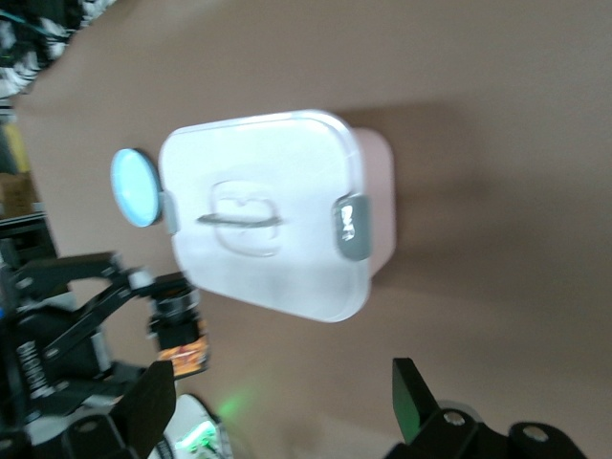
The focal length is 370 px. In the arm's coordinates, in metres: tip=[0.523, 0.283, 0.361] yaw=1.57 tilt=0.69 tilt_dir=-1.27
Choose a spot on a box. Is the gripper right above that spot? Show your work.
Box: at (273, 224)
Going straight down, the gripper lands at: (484, 207)
Offset right in the picture ≈ -0.192 m
Offset up in the picture ≈ -0.016 m
Picture right, in the arm's axes = (cos(yaw), sin(yaw)) = (cos(1.57), sin(1.57)) = (0.001, 1.000)
Picture up, in the arm's axes = (-sin(yaw), cos(yaw)) = (-1.000, 0.001)
Move = offset right * picture right + offset up * picture up = -0.192 * (0.001, 1.000) + (-0.016) * (-1.000, 0.001) = (0.016, -0.192) m
Target = tip + move = (0.523, 0.283) + (0.016, -0.192) = (0.539, 0.091) m
Distance to move = sqrt(0.016^2 + (-0.192)^2) = 0.193 m
Lined up (within 0.02 m)? 0.193 >= 0.02, so no
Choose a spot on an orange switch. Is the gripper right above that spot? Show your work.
Orange switch: at (184, 354)
Going straight down, the gripper lands at: (484, 207)
Offset right in the picture ≈ -0.123 m
Offset up in the picture ≈ -0.062 m
Picture right, in the arm's axes = (cos(yaw), sin(yaw)) = (cos(1.57), sin(1.57)) = (0.001, 1.000)
Picture up, in the arm's axes = (-sin(yaw), cos(yaw)) = (-1.000, 0.001)
Move = offset right * picture right + offset up * picture up = -0.123 * (0.001, 1.000) + (-0.062) * (-1.000, 0.001) = (0.062, -0.123) m
Target = tip + move = (0.523, 0.283) + (0.062, -0.123) = (0.585, 0.160) m
Distance to move = sqrt(0.062^2 + (-0.123)^2) = 0.138 m
Lined up (within 0.02 m)? 0.138 >= 0.02, so no
